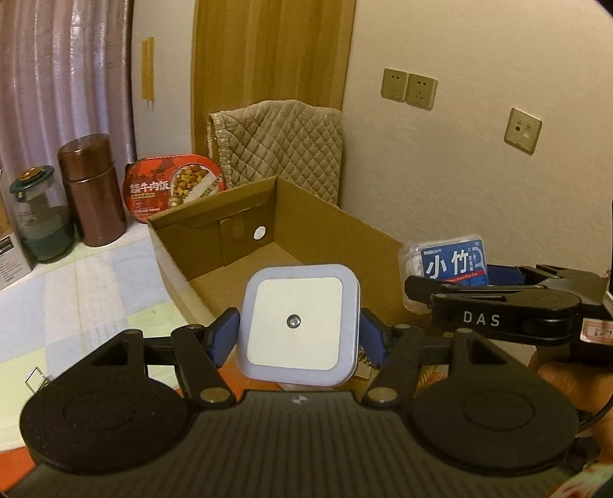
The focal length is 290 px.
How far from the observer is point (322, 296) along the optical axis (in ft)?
0.436

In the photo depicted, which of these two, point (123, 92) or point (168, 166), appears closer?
point (168, 166)

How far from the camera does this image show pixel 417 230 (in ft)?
2.672

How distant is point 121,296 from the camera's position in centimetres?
36.7

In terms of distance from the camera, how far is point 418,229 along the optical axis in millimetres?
811

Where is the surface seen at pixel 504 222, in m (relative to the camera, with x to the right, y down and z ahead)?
(0.522, -0.056, 0.598)

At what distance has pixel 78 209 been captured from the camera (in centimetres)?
40.1

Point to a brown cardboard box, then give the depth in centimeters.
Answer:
[215, 226], 39.4 centimeters

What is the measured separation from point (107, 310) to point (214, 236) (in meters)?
0.201

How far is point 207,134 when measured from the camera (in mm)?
603

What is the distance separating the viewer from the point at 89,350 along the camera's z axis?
28.3 centimetres

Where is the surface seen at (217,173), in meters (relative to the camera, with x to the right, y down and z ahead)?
(-0.157, -0.135, 0.519)

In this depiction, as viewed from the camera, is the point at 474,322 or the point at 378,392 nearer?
the point at 378,392

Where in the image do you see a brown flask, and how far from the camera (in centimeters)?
[92, 192], 39.9 centimeters

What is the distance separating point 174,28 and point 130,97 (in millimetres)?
674

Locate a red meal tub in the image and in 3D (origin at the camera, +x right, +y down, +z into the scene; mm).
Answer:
(172, 188), at (-244, -108, 504)

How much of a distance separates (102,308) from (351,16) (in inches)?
37.89

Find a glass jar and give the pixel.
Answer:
(42, 218)

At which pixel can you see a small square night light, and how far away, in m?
(300, 324), 0.130 m

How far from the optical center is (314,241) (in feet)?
1.412

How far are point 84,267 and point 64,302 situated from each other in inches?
3.39

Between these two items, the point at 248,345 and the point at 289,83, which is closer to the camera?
the point at 248,345
